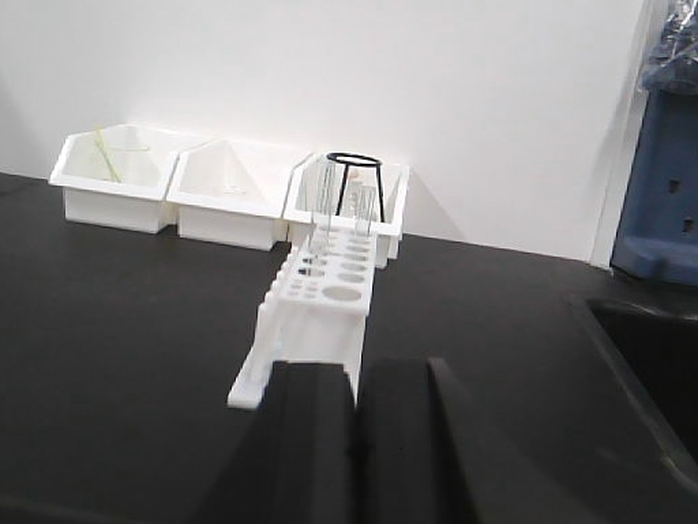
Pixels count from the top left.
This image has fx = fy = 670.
pixel x=458, y=47 / pixel x=310, y=433 distance (centimeters): 100
sensor-to-pixel x=458, y=47 distance (centimeters): 101
distance camera to pixel x=310, y=433 (centimeters): 9
estimated depth of pixel x=152, y=231 (centimeters): 91
nearer to lens (pixel x=10, y=276 / pixel x=194, y=375): pixel x=194, y=375
less depth (pixel x=559, y=167 vs pixel x=218, y=430): pixel x=218, y=430
